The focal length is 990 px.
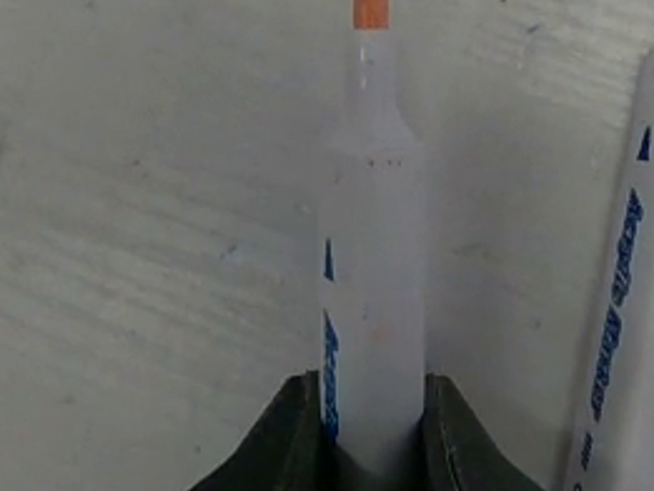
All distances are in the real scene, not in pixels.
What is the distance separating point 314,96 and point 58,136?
1.65 inches

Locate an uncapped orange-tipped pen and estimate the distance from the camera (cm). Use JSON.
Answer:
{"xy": [374, 209], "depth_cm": 11.4}

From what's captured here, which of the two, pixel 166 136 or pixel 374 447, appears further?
pixel 166 136

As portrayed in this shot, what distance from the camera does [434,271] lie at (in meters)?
0.150

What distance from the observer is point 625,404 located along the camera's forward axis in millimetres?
139

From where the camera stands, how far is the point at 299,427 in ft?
0.397

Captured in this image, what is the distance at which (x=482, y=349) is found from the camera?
0.150m

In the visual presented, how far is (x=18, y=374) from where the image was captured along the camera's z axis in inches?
6.50

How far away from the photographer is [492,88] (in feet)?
0.477

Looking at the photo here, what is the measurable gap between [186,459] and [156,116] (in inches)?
2.17

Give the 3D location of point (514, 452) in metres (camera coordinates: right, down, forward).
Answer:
(0.029, 0.032, 0.151)

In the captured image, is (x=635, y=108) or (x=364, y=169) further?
(x=635, y=108)

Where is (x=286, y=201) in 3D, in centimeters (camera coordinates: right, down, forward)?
(-0.6, -0.7, 15.3)

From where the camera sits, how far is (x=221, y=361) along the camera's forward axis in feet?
0.518

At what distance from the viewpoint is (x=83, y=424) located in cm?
16.4

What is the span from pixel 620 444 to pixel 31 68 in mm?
107

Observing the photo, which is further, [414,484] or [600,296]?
[600,296]
